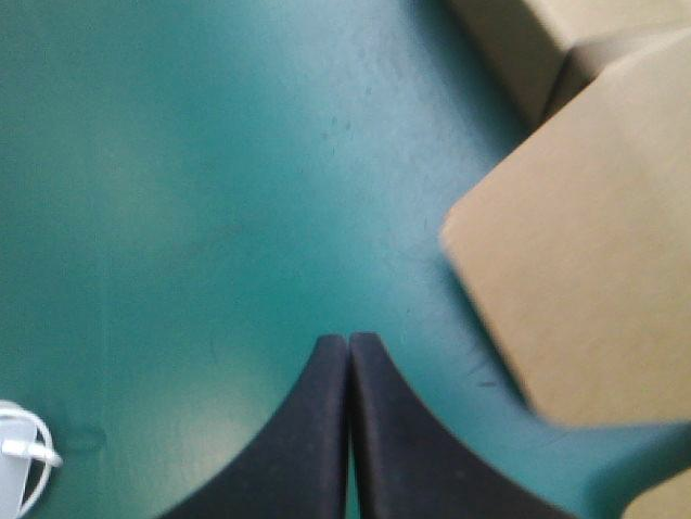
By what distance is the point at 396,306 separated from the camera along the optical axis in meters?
0.32

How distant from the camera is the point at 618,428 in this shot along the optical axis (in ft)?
0.94

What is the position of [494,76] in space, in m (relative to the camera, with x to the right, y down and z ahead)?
(0.094, -0.116, 0.337)

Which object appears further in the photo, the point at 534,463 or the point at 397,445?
the point at 534,463

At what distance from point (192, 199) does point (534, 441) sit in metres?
0.25

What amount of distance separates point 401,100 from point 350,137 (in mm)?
41

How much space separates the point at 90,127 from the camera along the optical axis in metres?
0.38

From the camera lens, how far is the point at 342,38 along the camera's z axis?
0.36 metres

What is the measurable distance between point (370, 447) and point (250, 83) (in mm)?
331

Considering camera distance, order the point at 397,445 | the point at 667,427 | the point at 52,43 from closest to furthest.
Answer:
the point at 397,445 → the point at 667,427 → the point at 52,43

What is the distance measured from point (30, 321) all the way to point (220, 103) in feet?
0.62

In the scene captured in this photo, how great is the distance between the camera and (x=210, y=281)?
339 millimetres

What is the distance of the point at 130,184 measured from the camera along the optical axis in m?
0.36

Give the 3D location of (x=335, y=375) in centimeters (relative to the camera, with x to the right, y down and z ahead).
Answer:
(-0.2, 2.1, 9.7)

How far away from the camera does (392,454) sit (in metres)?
0.07

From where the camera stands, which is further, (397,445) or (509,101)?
(509,101)

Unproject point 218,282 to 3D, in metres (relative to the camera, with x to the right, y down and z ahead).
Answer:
(-0.080, 0.015, 0.338)

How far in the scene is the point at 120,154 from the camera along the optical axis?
1.211 ft

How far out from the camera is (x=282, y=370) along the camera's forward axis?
320mm

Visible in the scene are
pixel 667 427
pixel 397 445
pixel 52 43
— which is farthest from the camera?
pixel 52 43

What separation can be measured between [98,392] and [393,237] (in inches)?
8.03

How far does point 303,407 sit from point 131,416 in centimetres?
27.9
